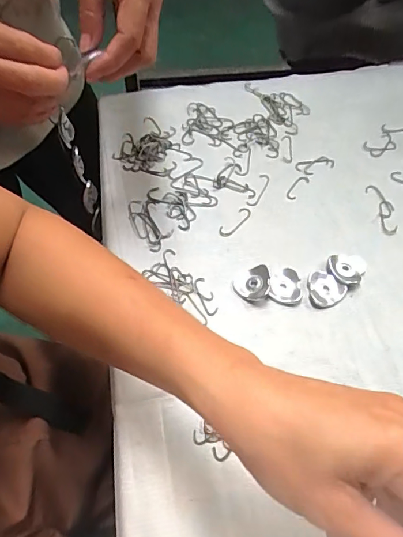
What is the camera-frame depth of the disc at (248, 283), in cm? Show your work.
Opposite edges: (255, 266), (254, 302)
Physical span parallel to the image plane ≈ 3.3 cm
Span in pixels = sqrt((255 - 254)^2 + (302 - 266)^2) = 36 px
Focal length ≈ 450 px
Distance from the camera = focal length * physical span / span in pixels = 450 * 3.3 / 36 = 41.2 cm
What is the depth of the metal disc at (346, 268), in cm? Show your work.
Opposite edges: (326, 267), (366, 267)
Physical span parallel to the image plane ≈ 3.8 cm
Span in pixels = 366 - 326 = 40 px
Distance from the camera = focal length * physical span / span in pixels = 450 * 3.8 / 40 = 42.8 cm
